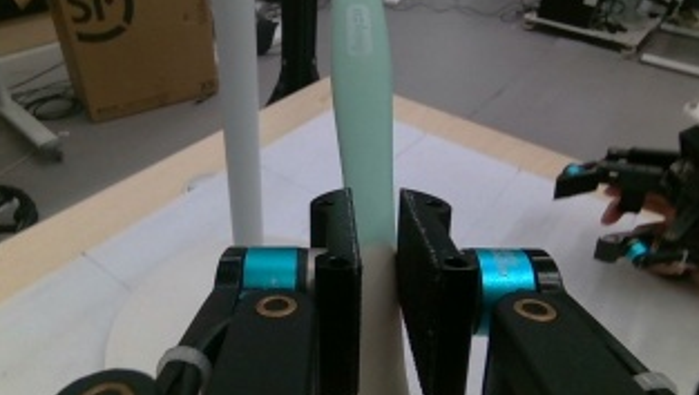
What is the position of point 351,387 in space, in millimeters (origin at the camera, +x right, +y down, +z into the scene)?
(0, 32, 80)

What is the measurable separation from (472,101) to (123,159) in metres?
1.53

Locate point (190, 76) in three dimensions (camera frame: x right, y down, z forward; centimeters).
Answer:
(-65.4, -49.6, 197.8)

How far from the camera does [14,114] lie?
1679 mm

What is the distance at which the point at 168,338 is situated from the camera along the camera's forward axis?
13.52 inches

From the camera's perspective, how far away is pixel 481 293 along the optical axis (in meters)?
0.07

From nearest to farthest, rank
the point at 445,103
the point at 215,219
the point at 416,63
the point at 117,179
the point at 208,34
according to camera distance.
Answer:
the point at 215,219
the point at 117,179
the point at 208,34
the point at 445,103
the point at 416,63

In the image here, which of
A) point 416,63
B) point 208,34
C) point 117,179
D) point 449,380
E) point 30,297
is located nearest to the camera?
point 449,380

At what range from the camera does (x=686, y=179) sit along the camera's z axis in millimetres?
397

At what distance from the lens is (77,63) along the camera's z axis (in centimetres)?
168.0

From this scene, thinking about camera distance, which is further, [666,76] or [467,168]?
[666,76]

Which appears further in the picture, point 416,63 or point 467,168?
point 416,63

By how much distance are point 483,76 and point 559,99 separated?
384mm

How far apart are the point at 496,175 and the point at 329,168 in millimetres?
197

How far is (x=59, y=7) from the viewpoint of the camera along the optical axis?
5.152 feet

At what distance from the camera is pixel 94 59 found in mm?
1702

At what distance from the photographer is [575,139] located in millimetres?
2075

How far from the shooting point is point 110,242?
431 millimetres

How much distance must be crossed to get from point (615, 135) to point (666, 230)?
200.4cm

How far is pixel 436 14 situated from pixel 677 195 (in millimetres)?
3184

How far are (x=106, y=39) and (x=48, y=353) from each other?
64.92 inches

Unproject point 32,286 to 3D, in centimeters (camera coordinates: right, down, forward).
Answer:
(-26.0, 7.3, 38.2)

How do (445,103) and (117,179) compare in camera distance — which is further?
(445,103)
